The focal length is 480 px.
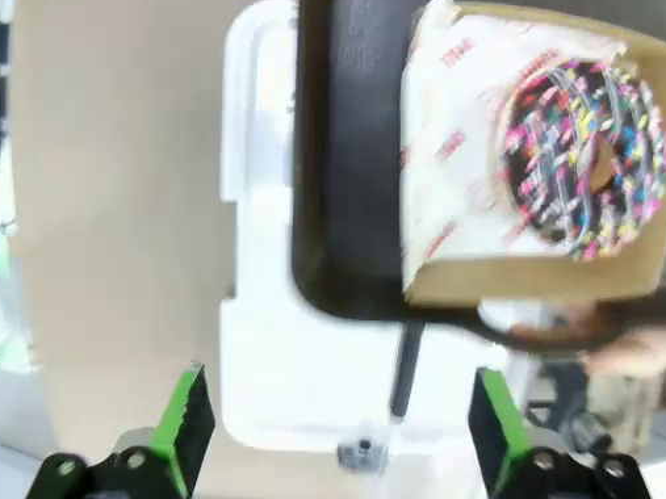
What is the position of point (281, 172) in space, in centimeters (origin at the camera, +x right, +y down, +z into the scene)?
(-4.6, -6.9, 42.5)

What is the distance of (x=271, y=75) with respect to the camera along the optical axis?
39.3 cm

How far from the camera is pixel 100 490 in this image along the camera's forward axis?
0.08 m

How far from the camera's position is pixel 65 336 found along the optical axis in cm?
47.6

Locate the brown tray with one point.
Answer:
[356,118]

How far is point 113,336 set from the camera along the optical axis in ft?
1.57

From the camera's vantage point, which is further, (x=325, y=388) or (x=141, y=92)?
(x=325, y=388)

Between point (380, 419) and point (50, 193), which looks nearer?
point (50, 193)

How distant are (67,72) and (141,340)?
289 mm

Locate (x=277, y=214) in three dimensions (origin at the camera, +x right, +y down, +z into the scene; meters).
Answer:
(-0.051, -0.032, 0.437)

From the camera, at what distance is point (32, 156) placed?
41.2cm

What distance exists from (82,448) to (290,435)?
289 millimetres

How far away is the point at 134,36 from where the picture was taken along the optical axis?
0.38m

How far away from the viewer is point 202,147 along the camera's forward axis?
1.374 ft

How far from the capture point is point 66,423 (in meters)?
0.52

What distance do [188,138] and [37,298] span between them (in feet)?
0.84

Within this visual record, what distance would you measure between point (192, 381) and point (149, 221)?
0.35 metres

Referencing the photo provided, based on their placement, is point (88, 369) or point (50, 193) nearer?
point (50, 193)
